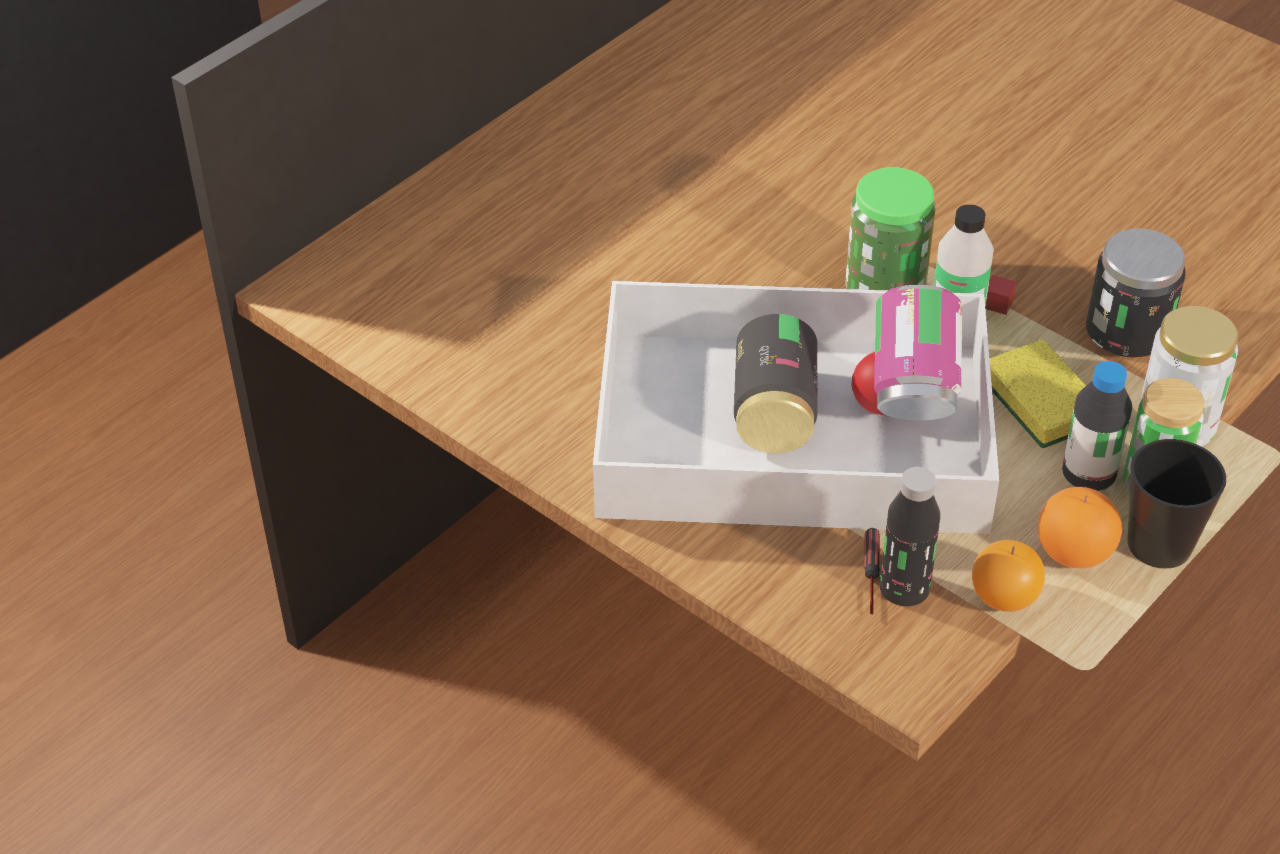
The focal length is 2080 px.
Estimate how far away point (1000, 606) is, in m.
1.900
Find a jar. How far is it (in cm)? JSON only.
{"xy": [1134, 290], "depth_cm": 209.6}
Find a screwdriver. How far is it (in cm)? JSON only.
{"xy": [872, 560], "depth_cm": 195.2}
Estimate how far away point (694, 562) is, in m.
1.971
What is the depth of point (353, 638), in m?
2.682
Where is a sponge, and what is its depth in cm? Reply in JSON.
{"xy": [1037, 390], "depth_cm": 208.9}
